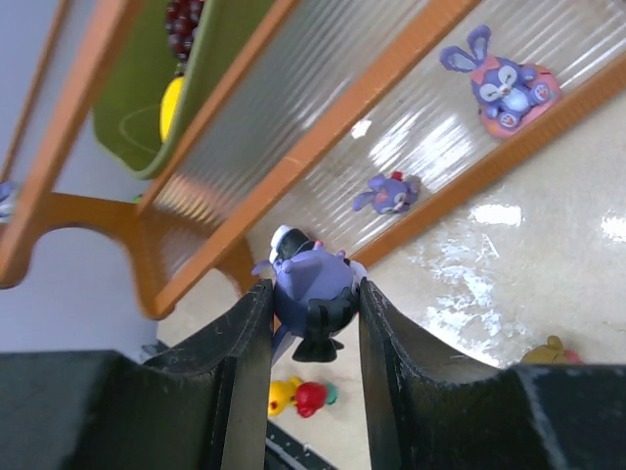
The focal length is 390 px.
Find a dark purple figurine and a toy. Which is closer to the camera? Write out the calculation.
Dark purple figurine: pixel (316, 286), depth: about 13.1 cm
Toy: pixel (514, 93), depth: about 30.7 cm
Depths: 13.1 < 30.7
Closer to the camera: dark purple figurine
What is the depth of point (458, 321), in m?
0.357
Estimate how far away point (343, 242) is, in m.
0.450
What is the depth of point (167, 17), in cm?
51.9
